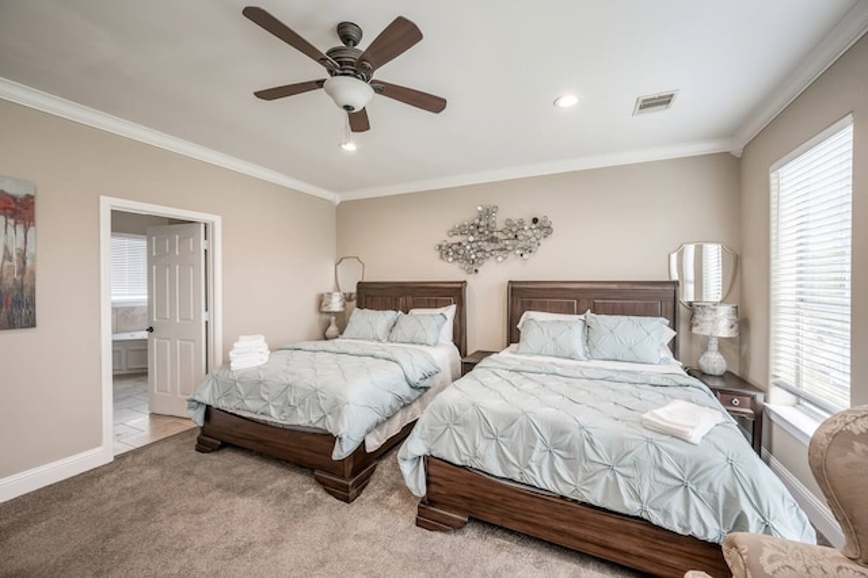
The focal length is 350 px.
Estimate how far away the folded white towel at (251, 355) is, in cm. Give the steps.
Edges: (228, 355), (269, 354)
True size ≈ 32.6 cm
Size in pixels = sqrt((269 - 228)^2 + (355 - 354)^2) = 41 px
Distance = focal length * true size / size in pixels = 350 * 32.6 / 41 = 278.3 cm
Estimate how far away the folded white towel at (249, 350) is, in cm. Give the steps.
Edges: (229, 351), (268, 348)
True size ≈ 31.7 cm
Size in pixels = sqrt((268 - 229)^2 + (351 - 348)^2) = 39 px
Distance = focal length * true size / size in pixels = 350 * 31.7 / 39 = 284.5 cm
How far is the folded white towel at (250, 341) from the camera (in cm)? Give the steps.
Edges: (233, 344), (266, 341)
True size ≈ 27.1 cm
Size in pixels = sqrt((266 - 233)^2 + (344 - 341)^2) = 33 px
Distance = focal length * true size / size in pixels = 350 * 27.1 / 33 = 287.4 cm
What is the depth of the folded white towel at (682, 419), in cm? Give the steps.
Edges: (641, 422), (723, 418)
True size ≈ 38.3 cm
Size in pixels = sqrt((723 - 641)^2 + (422 - 418)^2) = 82 px
Distance = focal length * true size / size in pixels = 350 * 38.3 / 82 = 163.5 cm
